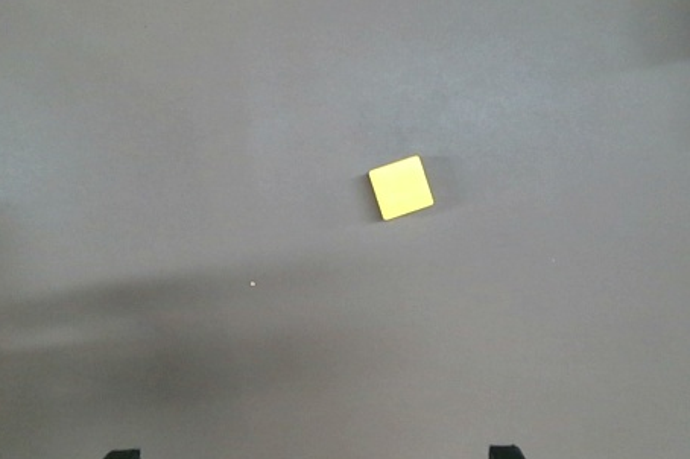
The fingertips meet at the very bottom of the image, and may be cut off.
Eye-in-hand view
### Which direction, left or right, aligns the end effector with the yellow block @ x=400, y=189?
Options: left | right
right

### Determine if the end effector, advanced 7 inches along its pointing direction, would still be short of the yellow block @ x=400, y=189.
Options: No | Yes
Yes

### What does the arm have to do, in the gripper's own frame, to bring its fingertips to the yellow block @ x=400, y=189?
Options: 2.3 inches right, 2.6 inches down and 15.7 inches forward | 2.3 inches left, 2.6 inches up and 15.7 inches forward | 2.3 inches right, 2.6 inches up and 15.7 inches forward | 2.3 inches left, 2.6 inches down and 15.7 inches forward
2.3 inches right, 2.6 inches up and 15.7 inches forward

